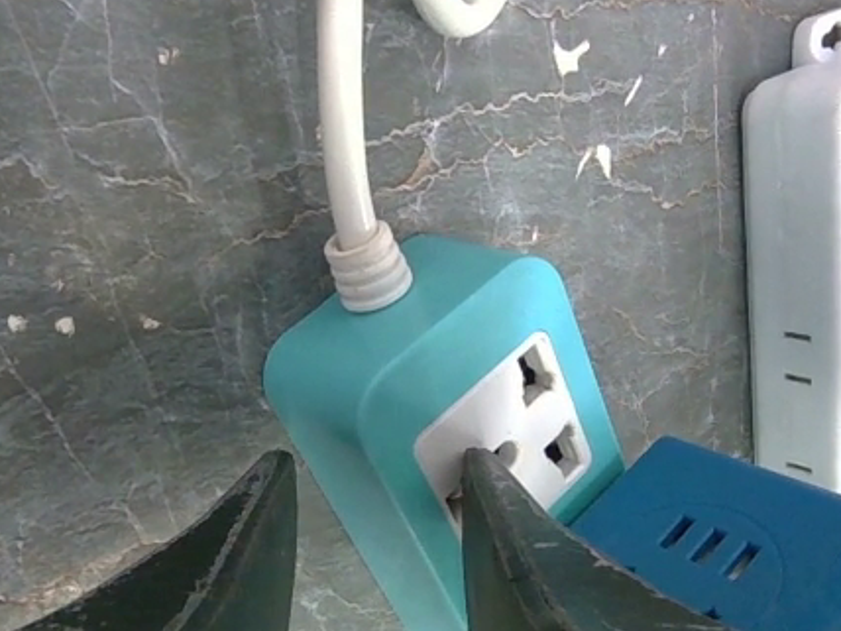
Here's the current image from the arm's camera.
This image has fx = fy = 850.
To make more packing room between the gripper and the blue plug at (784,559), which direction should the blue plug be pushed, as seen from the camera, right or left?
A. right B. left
A.

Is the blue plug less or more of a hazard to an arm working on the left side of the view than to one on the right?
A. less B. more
A.

